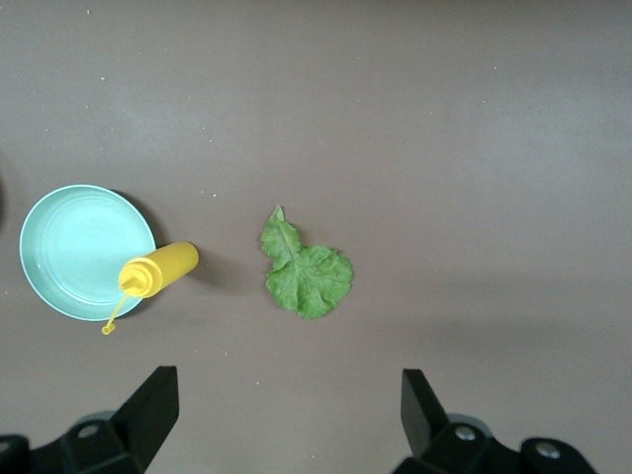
left or right: which way does the mint green plate at (82,231) go to reach the green lettuce leaf? -> Right
Seen from the wrist camera, is moving the yellow mustard bottle toward the green lettuce leaf a move to the right or to the left? -> Right
Is the 1.2 in opening of the gripper too small for the yellow mustard bottle? (Y/N) -> Y
